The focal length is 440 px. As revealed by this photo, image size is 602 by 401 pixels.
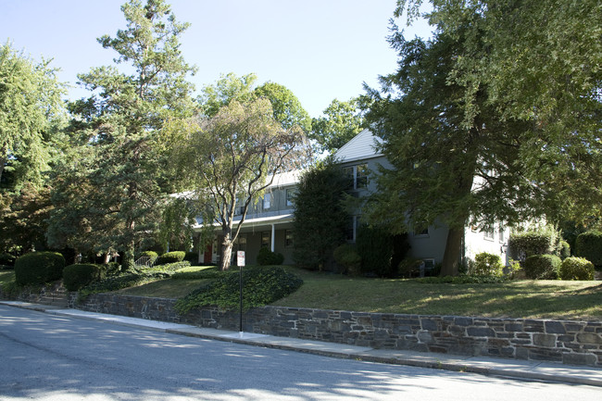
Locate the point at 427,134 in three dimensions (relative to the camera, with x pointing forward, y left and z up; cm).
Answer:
(1530, -435, 226)

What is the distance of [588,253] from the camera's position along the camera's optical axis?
22375 mm

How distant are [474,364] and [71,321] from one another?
46.4 ft

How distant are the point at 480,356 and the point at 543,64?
6568mm

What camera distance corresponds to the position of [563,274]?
1741 cm

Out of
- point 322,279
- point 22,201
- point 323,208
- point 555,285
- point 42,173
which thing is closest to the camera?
point 555,285

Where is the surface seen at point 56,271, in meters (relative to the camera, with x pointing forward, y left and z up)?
(25.50, 14.04, -4.09)

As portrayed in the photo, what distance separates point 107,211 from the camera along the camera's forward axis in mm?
23797

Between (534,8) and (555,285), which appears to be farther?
(555,285)

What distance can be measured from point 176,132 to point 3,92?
55.4 ft

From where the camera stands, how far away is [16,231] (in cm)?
3219

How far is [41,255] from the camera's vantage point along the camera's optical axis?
25297mm

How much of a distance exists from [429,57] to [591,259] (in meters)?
15.0

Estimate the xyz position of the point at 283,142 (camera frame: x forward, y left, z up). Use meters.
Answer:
(19.48, 0.75, 2.56)

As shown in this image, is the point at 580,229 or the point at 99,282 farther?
the point at 580,229

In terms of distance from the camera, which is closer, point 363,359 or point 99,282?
point 363,359

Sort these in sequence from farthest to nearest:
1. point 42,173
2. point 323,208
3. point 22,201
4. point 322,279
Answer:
point 42,173
point 22,201
point 323,208
point 322,279

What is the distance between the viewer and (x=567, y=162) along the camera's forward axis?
1096 cm

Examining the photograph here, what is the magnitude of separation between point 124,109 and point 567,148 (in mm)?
22205

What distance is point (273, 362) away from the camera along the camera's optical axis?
925cm

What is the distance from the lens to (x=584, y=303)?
10398 millimetres

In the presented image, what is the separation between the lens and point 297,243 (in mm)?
24062

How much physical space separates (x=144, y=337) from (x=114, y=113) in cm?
1556
